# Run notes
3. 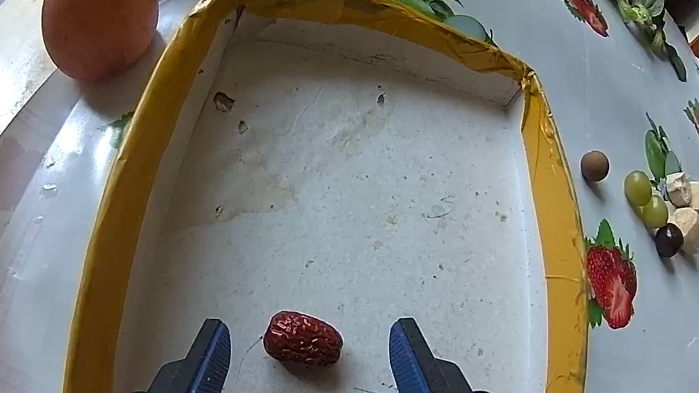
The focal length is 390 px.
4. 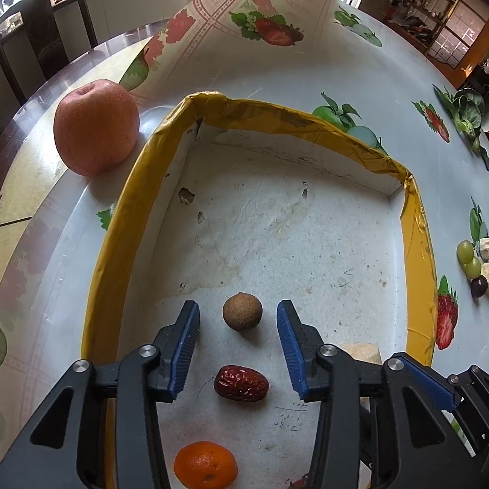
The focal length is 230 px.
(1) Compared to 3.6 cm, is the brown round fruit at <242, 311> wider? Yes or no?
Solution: No
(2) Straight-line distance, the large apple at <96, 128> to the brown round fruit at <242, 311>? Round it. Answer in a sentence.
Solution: The Euclidean distance from the large apple at <96, 128> to the brown round fruit at <242, 311> measures 14 cm.
